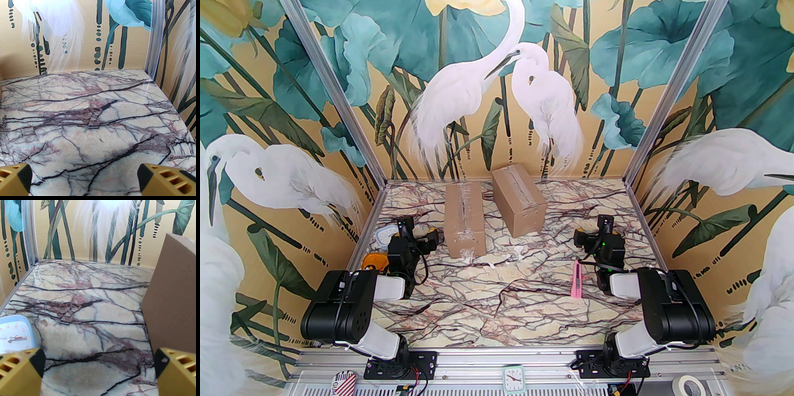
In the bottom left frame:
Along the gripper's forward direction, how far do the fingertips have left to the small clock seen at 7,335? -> about 5 centimetres
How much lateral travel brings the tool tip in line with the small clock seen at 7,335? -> left by 14 centimetres
